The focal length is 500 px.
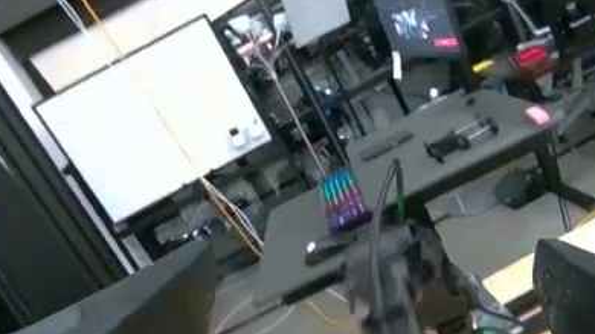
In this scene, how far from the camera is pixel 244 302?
142.07 inches

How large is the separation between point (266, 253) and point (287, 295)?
0.900ft

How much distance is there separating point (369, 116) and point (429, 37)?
9.008ft

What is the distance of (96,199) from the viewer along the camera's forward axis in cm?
383.9

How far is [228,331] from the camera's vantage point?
3.389 metres

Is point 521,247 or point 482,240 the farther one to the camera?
point 482,240

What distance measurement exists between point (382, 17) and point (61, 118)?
9.638 feet

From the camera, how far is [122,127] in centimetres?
371.9

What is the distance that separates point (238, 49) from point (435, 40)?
290.2 cm

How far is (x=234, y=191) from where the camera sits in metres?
3.941

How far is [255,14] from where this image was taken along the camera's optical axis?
12.958 feet

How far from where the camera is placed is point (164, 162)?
148.84 inches

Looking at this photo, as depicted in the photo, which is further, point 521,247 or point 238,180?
point 238,180

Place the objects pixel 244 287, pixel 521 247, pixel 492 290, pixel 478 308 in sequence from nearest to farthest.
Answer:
pixel 478 308
pixel 492 290
pixel 521 247
pixel 244 287

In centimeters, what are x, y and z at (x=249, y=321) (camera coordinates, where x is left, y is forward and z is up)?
(31.6, 334.9, -103.7)

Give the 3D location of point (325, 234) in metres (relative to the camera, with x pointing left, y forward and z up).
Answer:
(-0.077, 1.303, -0.177)

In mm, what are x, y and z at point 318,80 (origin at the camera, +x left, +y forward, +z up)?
(-170, 3880, 678)

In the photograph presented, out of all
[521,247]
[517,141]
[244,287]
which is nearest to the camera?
[517,141]

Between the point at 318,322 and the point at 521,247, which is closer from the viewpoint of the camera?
the point at 521,247

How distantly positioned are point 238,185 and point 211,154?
339 mm

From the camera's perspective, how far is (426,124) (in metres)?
1.451

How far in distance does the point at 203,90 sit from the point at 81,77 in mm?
1069

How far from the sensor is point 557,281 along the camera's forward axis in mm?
93
